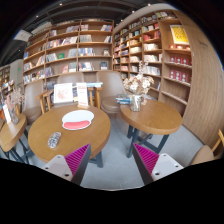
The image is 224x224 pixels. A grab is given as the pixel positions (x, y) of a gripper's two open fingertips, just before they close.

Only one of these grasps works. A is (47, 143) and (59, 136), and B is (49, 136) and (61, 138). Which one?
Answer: B

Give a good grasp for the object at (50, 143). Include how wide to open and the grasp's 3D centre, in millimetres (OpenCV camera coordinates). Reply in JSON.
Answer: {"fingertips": [[47, 139], [60, 140]], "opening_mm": 88, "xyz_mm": [-308, 150, 368]}

